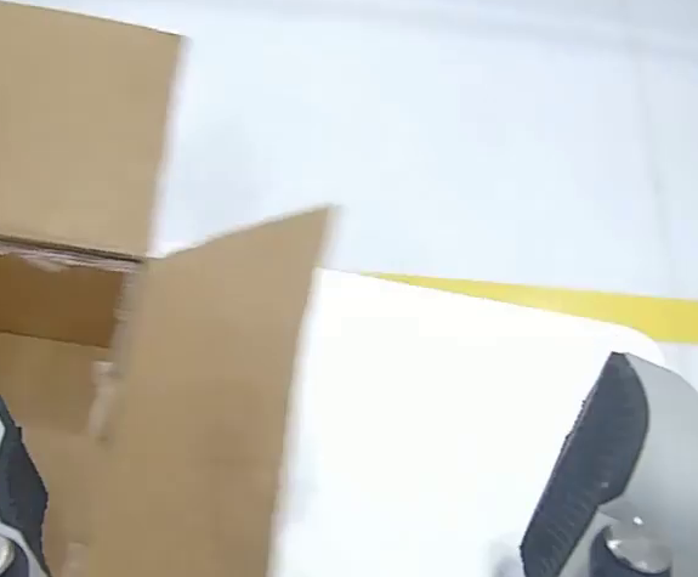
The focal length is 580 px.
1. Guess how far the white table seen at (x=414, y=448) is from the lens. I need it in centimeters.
43.1 cm
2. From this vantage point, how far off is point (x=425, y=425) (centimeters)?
43.8 cm
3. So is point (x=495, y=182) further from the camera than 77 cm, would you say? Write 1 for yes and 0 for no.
1
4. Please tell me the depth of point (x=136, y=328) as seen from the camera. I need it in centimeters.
28.2 cm
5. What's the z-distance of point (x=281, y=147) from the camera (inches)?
46.6 in
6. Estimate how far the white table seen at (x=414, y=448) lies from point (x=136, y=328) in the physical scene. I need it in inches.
9.3 in
